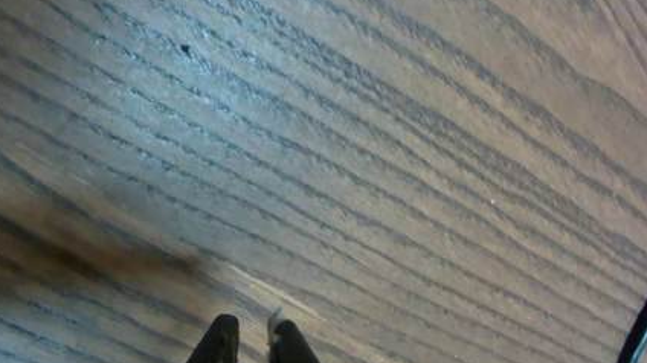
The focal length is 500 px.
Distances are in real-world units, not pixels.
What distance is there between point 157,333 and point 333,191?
5.2 cm

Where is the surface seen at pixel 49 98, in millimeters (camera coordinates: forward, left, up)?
(85, 50, 15)

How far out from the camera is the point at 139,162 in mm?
97

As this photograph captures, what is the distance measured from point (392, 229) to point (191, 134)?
61 mm

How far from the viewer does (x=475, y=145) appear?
0.468 feet

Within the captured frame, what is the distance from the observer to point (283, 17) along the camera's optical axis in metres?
0.10

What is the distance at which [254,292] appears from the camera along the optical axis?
0.389 ft

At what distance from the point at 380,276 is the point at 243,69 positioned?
68 millimetres

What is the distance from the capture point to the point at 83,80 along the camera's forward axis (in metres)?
0.09

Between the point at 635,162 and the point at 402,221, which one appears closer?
the point at 402,221

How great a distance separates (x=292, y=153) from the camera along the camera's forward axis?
11.4 centimetres

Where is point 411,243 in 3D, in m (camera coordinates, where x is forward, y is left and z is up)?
(0.140, -0.023, -0.017)

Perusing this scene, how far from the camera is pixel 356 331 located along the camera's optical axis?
13.9 cm

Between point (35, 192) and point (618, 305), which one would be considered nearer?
point (35, 192)

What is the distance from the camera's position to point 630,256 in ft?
0.65

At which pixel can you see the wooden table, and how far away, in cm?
[231,75], 10.2 cm

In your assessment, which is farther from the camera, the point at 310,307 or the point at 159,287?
the point at 310,307

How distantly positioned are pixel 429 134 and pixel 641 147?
94 millimetres
